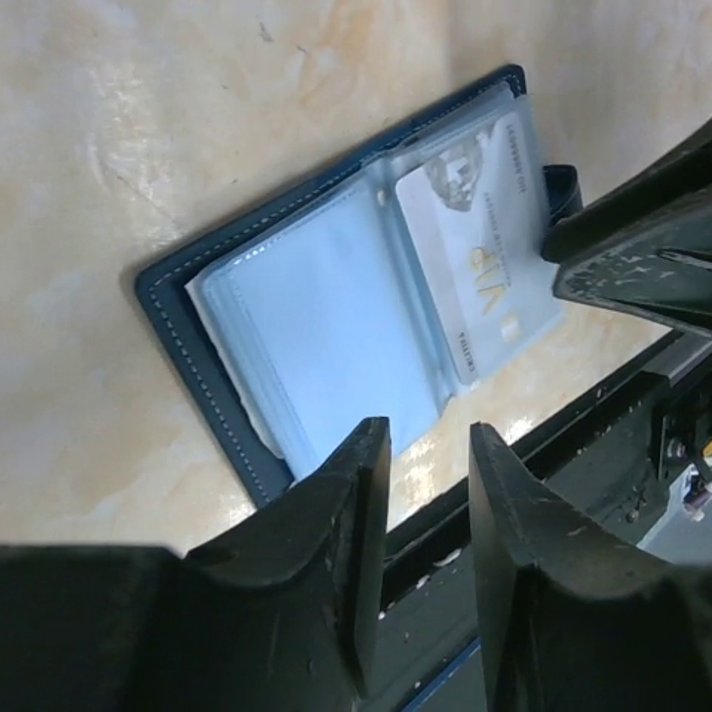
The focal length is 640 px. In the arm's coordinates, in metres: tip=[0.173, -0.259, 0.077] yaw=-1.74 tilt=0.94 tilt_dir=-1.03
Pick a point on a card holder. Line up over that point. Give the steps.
Card holder: pixel (294, 310)
Going straight down, the gripper lands at: (287, 381)
Gap right in the picture ≈ 0.004 m
Gap up in the picture ≈ 0.020 m
Picture right, in the arm's axes = (cos(yaw), sin(yaw)) = (cos(-1.74), sin(-1.74)) = (-0.168, -0.986)
Picture up, in the arm's axes = (-sin(yaw), cos(yaw)) = (0.986, -0.168)
Move = gap right * picture right + gap up * picture up = 0.004 * (-0.168, -0.986) + 0.020 * (0.986, -0.168) = (0.019, -0.007) m
Target = tip + move = (0.173, -0.259) + (0.019, -0.007) = (0.192, -0.266) m
Distance to move = sqrt(0.019^2 + (-0.007)^2) = 0.02025 m
Lined up before the move (within 0.02 m)? 0.02025 >= 0.02, so no
